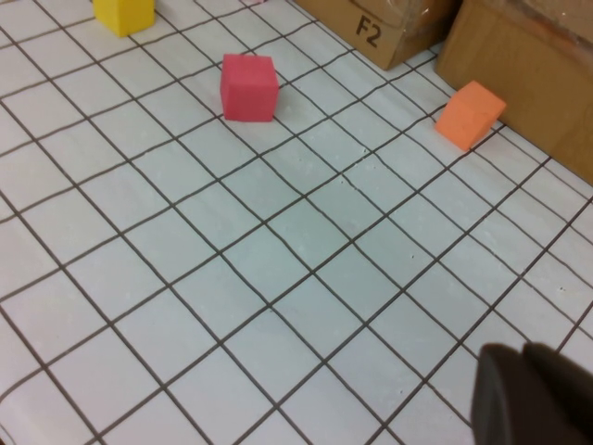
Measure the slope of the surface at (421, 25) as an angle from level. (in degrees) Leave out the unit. 89
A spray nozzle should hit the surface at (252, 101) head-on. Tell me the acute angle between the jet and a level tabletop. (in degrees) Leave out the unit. 3
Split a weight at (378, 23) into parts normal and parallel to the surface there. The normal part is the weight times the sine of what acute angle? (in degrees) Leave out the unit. 4
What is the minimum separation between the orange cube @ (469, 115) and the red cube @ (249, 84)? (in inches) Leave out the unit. 5.4
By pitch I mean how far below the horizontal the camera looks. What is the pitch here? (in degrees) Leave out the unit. 52
